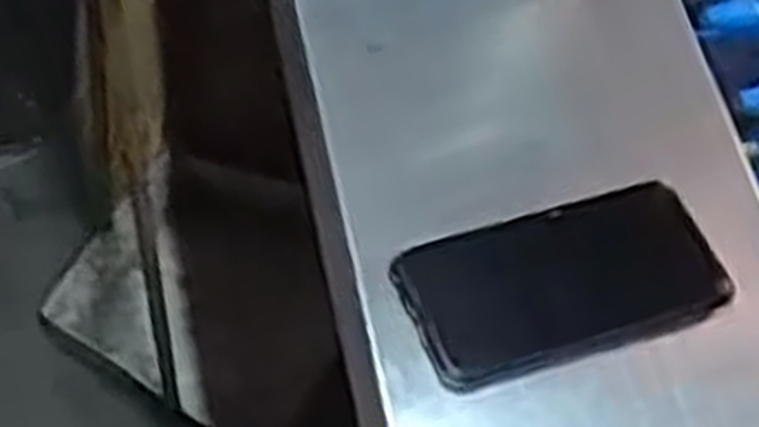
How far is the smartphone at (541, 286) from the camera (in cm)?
68.3
